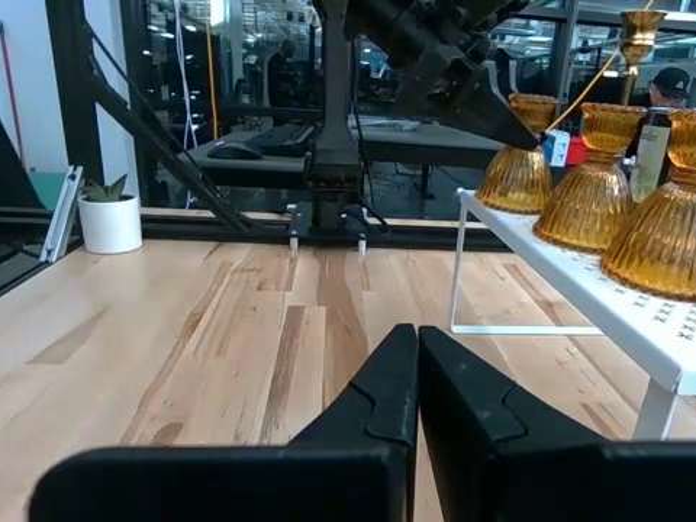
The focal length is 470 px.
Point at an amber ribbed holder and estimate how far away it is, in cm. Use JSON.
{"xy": [667, 258], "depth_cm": 23.5}
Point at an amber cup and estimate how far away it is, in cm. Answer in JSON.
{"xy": [583, 216], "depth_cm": 30.4}
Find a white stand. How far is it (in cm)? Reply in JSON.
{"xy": [551, 331], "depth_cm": 52.4}
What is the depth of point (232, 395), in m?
0.381
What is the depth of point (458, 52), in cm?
33.8
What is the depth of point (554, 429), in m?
0.061
